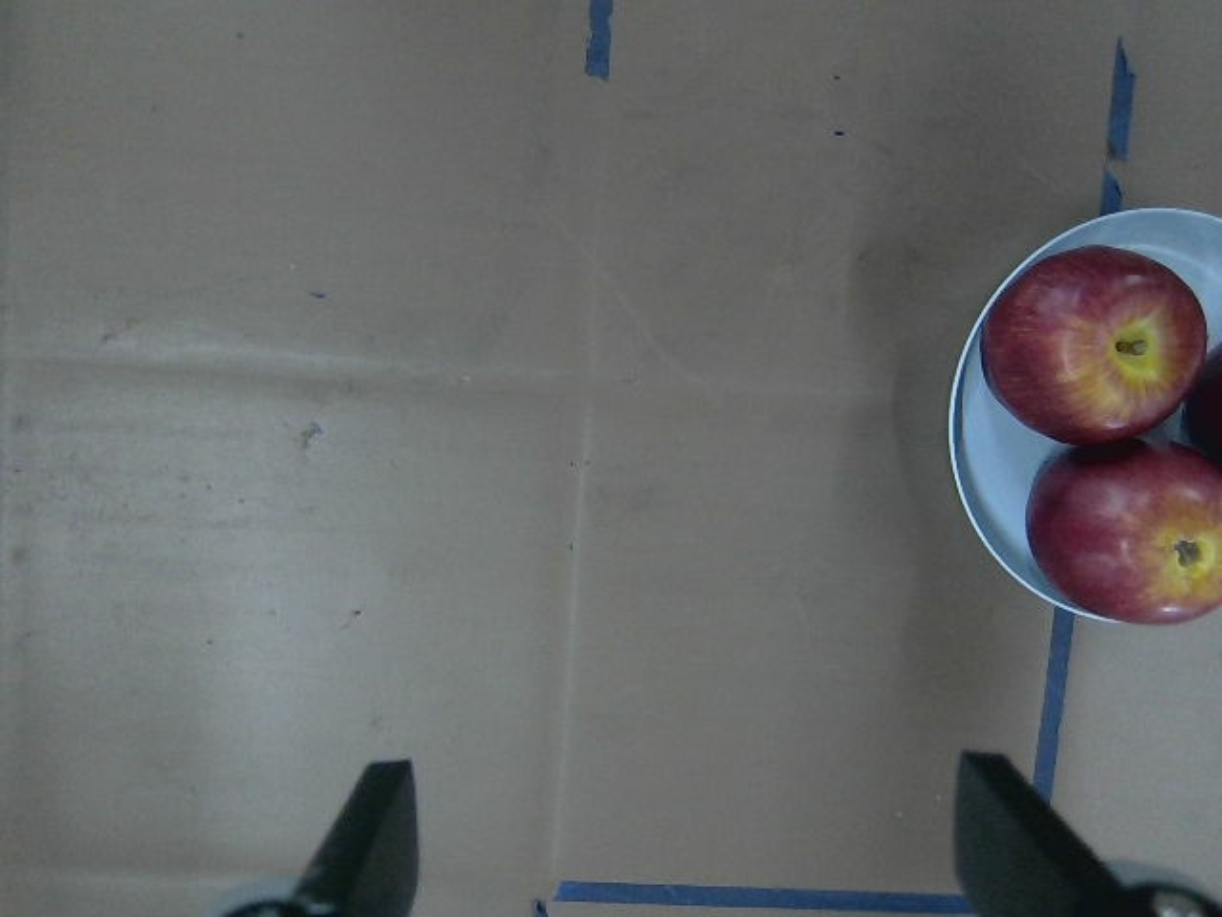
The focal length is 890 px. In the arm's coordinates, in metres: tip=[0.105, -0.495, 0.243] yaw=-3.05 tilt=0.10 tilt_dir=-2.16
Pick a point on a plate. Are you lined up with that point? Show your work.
Plate: at (999, 457)
Spot straight below the gripper: (614, 571)
Offset right in the image ≈ 0.176 m
Offset up in the image ≈ 0.048 m
Image right, in the arm's axes = (cos(yaw), sin(yaw)) = (cos(-3.05), sin(-3.05)) = (-0.996, -0.091)
Image up, in the arm's axes = (-sin(yaw), cos(yaw)) = (0.091, -0.996)
Move = offset right × image right + offset up × image up = 0.176 × (-0.996, -0.091) + 0.048 × (0.091, -0.996) = (-0.171, -0.064) m
Target = tip + move = (0.105, -0.495) + (-0.171, -0.064) = (-0.066, -0.559) m
Length of the move = √((-0.171)² + (-0.064)²) = 0.183 m
Lined up (within 0.02 m)? 0.183 ≥ 0.02, so no
